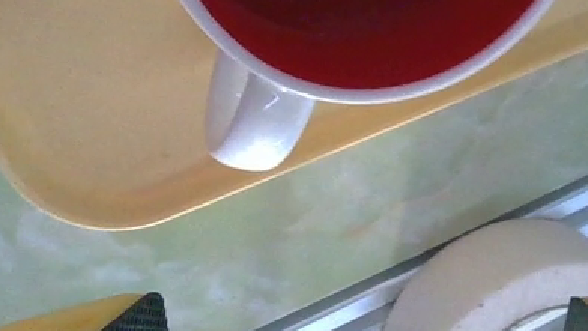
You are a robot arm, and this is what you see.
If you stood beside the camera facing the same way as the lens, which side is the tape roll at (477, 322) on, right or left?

Right

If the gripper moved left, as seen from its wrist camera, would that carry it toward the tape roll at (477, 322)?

No

